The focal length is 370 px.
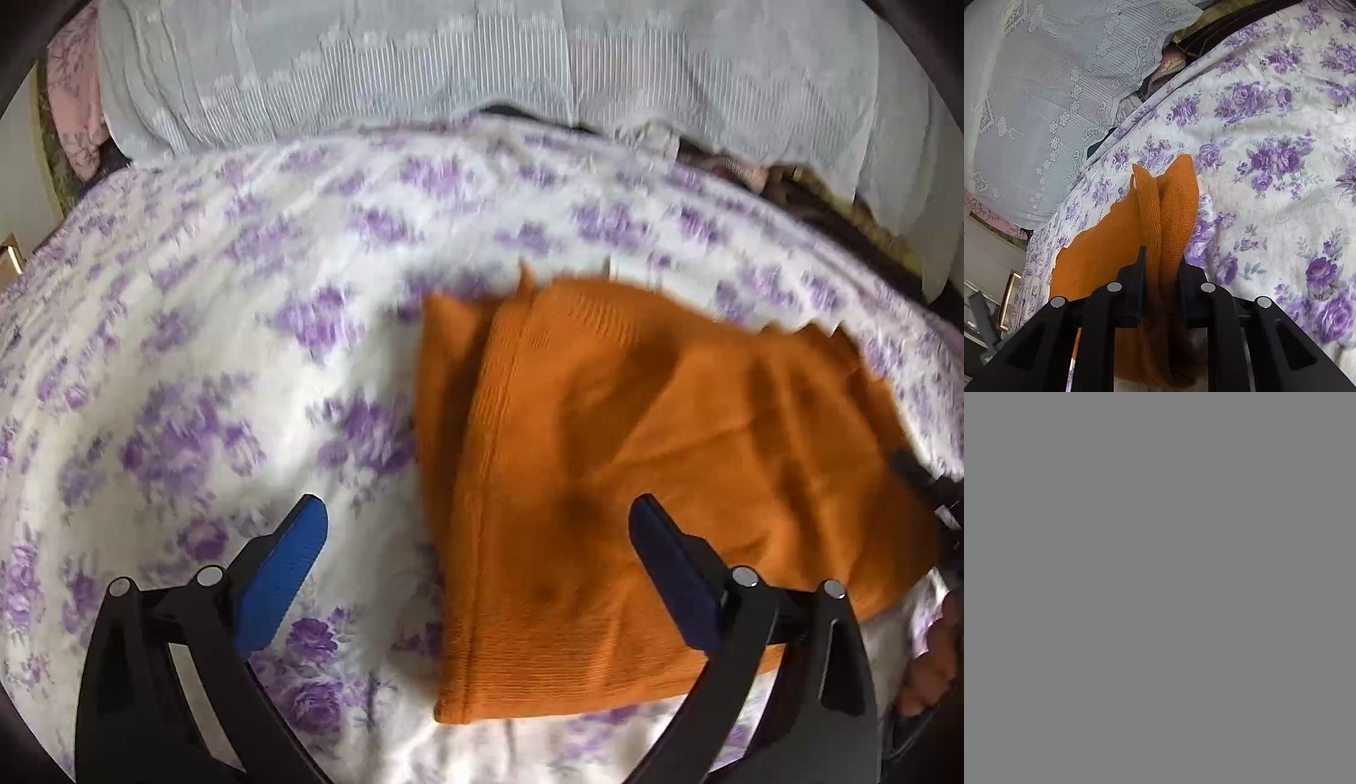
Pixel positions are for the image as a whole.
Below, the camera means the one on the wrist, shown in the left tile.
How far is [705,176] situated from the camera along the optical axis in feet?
0.95

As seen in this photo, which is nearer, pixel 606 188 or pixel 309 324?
pixel 309 324

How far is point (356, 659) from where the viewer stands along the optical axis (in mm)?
94

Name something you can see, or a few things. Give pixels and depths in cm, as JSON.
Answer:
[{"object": "garment", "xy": [633, 471], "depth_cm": 13.0}, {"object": "bedspread", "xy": [212, 363], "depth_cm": 15.0}]

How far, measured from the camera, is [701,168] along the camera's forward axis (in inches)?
14.94

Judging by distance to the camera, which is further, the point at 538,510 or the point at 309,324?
the point at 309,324

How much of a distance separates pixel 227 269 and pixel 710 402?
29.9 cm

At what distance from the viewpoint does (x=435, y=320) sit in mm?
165

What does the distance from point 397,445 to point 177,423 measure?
105mm

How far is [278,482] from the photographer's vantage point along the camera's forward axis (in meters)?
0.13

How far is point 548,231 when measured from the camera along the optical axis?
0.27 meters

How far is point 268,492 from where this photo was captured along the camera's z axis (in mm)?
125

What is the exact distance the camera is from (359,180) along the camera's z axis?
0.27m

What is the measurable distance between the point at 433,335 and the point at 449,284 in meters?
0.07

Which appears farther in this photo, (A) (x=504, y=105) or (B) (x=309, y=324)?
(A) (x=504, y=105)

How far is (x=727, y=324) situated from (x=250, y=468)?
25.3 centimetres

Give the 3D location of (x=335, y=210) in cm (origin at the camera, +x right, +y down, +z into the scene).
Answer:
(-10.7, -14.1, 24.2)

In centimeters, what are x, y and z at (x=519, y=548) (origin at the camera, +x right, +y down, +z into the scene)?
(1.4, 4.9, 11.1)
